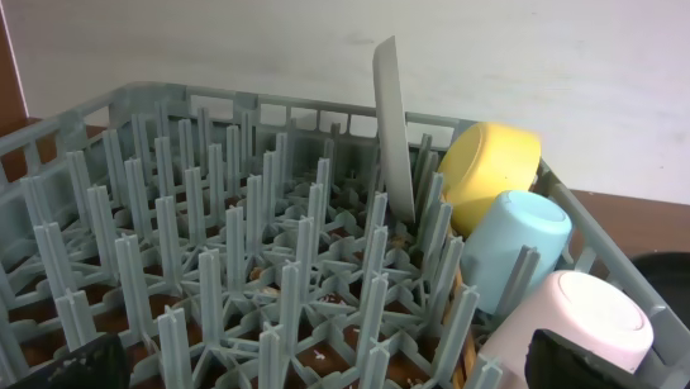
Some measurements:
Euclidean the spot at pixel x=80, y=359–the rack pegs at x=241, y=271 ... 245 millimeters
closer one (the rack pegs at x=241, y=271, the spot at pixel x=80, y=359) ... the spot at pixel x=80, y=359
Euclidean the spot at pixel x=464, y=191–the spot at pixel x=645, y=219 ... 351 millimeters
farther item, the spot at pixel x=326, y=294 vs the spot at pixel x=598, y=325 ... the spot at pixel x=326, y=294
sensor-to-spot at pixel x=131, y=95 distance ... 508 millimeters
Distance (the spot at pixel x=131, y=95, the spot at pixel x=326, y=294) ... 367 millimeters
